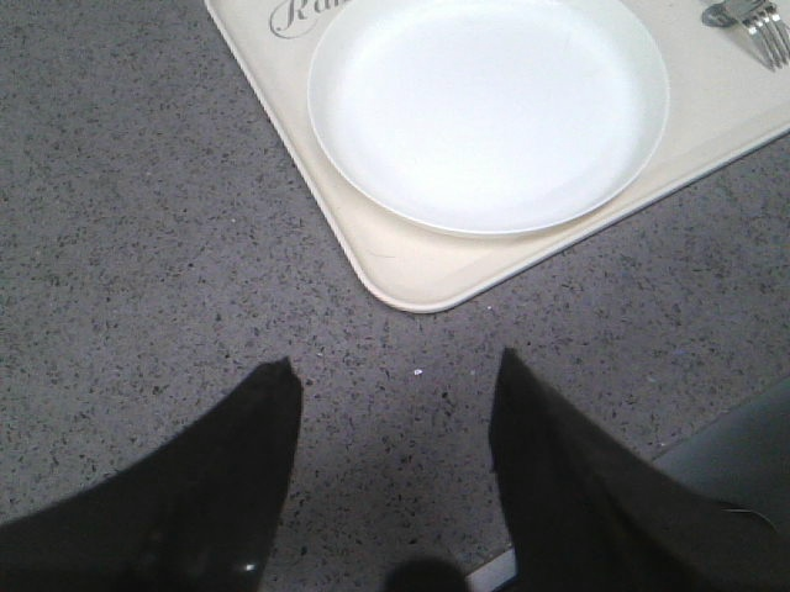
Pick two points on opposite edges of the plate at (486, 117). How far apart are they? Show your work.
Real size ≈ 18.0 cm
Edge pixels: (310, 117), (665, 117)
Size in the image = 665 − 310 = 355 px
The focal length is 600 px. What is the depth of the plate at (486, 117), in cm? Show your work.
Distance from the camera = focal length × real size / size in the image = 600 × 18.0 / 355 = 30.4 cm
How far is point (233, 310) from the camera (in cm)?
28.7
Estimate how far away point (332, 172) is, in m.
0.317
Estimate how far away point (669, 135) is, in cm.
31.6
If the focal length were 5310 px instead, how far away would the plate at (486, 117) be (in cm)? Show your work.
Distance from the camera = focal length × real size / size in the image = 5310 × 18.0 / 355 = 269.2 cm
